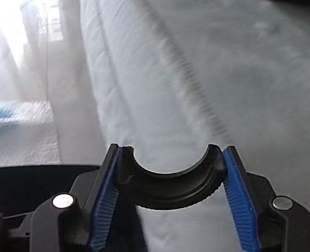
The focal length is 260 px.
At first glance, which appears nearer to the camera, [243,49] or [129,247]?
[243,49]

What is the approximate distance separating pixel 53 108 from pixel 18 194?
436 millimetres

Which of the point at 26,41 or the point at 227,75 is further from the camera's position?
the point at 26,41

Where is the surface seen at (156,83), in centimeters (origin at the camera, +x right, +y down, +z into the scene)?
(0.1, -3.3, 20.4)

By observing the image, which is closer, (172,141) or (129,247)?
(172,141)

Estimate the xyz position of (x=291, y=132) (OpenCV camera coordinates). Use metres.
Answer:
(0.086, 0.006, 0.152)

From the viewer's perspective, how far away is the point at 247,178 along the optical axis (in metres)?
0.094

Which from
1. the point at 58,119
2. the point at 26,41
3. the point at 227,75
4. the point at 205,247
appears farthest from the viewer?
the point at 26,41

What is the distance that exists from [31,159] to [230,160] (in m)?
0.586

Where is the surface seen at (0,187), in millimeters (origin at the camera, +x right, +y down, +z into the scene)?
(-189, 82, 280)

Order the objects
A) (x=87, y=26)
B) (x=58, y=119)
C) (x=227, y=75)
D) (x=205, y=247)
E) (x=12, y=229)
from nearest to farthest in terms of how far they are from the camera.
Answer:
(x=12, y=229) < (x=205, y=247) < (x=227, y=75) < (x=87, y=26) < (x=58, y=119)

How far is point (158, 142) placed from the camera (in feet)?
0.633

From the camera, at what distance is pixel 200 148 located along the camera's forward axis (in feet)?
0.526

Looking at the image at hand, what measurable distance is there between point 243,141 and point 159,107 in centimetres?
7.1

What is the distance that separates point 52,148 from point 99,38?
37.7 centimetres

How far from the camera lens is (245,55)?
192mm

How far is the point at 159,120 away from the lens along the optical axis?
196 mm

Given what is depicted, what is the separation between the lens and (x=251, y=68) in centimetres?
18.4

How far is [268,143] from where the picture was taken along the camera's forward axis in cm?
14.9

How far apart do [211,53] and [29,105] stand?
603 millimetres

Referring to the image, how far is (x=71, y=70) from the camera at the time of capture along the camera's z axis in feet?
2.498

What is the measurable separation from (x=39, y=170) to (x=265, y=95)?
25.6 centimetres

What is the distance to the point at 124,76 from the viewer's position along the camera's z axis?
0.247 meters
